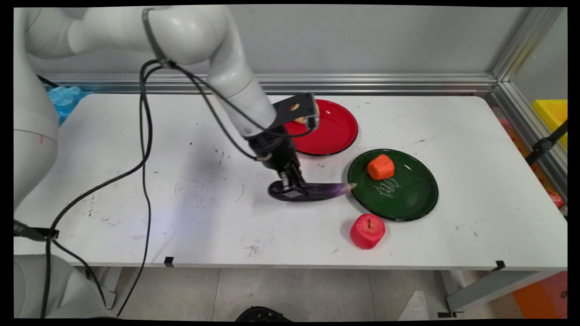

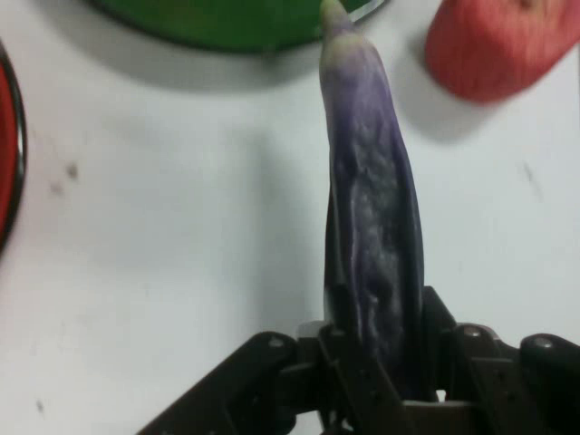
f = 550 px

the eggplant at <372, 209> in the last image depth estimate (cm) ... 17
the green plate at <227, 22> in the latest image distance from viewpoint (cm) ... 29
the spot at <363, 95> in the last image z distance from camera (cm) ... 18
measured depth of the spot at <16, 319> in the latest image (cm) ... 27
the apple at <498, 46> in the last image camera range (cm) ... 27
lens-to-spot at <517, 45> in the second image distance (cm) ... 26
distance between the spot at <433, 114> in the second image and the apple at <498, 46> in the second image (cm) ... 5
